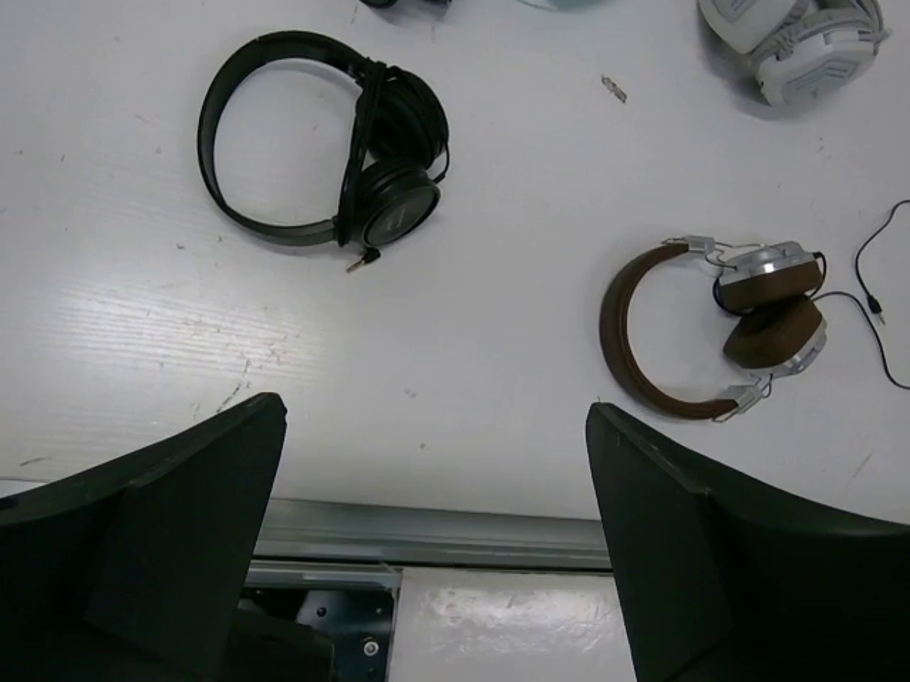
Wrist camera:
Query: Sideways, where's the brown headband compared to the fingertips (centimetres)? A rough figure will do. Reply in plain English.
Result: I need to move sideways to line up with the brown headband, and the move is 14 centimetres right.
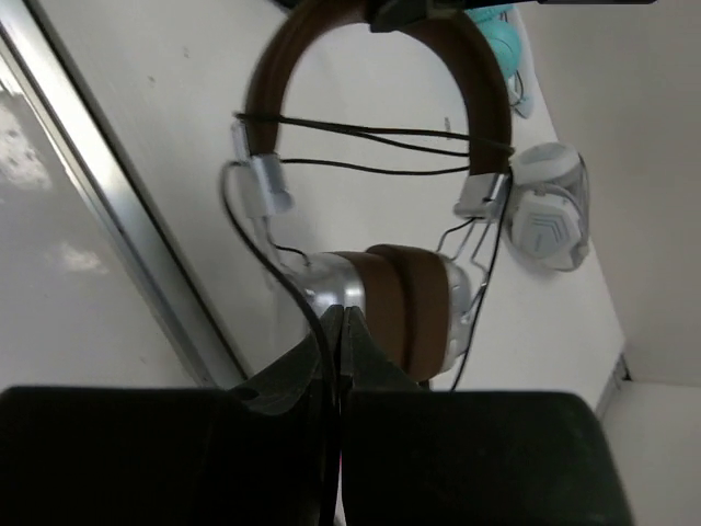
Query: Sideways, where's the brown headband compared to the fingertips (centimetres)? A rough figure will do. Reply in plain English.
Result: I need to move sideways to line up with the brown headband, and the move is 5 centimetres right.
